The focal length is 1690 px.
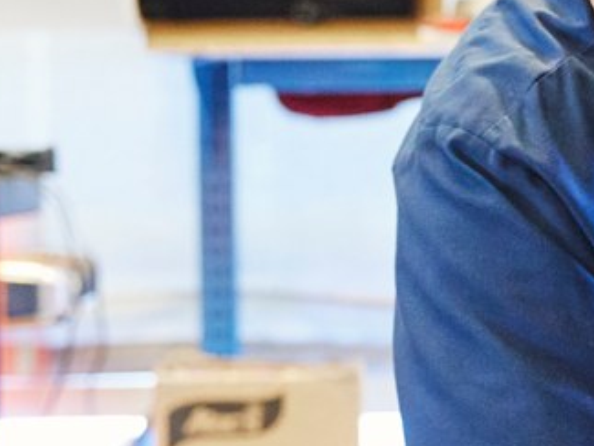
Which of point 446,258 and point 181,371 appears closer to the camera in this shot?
point 446,258

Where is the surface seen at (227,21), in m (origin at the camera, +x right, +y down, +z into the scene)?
(-0.10, -0.29, 2.42)

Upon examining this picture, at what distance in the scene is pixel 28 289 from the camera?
2.12 meters

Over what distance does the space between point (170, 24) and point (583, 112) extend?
147 cm

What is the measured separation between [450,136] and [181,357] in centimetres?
146

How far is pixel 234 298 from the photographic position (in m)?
2.69

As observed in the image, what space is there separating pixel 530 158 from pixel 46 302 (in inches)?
52.8

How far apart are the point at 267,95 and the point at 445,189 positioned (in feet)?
7.55

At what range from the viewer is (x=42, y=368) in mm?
2333

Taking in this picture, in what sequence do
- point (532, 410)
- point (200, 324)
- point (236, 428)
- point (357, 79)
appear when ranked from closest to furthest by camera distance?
point (532, 410), point (236, 428), point (357, 79), point (200, 324)

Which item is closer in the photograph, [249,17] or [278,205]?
[249,17]

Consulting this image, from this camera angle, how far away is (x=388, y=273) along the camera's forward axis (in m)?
3.28

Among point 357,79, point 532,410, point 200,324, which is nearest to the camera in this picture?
point 532,410

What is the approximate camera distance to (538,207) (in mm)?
969

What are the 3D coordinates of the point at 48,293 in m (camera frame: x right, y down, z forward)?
(-0.32, 0.09, 2.23)

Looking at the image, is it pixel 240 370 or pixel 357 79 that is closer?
pixel 240 370

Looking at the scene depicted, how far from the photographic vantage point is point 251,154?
3.27 metres

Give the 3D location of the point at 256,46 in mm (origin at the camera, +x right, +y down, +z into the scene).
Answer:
(-56, -252, 2416)

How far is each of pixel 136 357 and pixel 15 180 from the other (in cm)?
130

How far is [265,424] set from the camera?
2102mm

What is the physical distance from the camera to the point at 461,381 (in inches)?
37.7

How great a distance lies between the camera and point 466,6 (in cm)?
273

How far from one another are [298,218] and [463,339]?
2.32m
